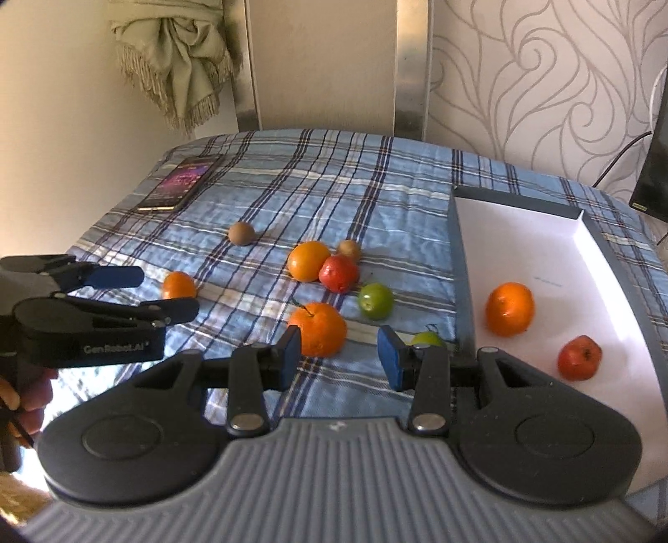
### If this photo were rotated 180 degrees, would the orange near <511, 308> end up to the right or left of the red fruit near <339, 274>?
Left

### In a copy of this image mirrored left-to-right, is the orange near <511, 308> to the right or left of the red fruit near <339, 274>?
Left

